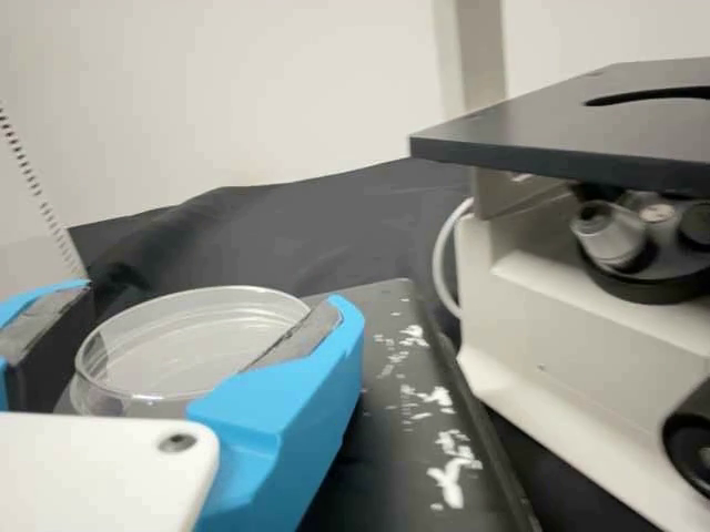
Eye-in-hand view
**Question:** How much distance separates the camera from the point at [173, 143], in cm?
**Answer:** Around 95.6cm.

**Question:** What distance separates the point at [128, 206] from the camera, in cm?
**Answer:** Around 103.8cm.

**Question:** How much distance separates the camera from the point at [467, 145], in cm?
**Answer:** Around 21.5cm.

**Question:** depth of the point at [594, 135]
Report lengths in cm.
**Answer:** Around 17.9cm.

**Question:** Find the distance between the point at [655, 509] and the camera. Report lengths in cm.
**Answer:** Around 22.0cm.

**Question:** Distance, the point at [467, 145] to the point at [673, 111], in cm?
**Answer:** Around 7.7cm.

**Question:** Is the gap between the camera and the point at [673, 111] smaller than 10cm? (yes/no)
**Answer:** No.

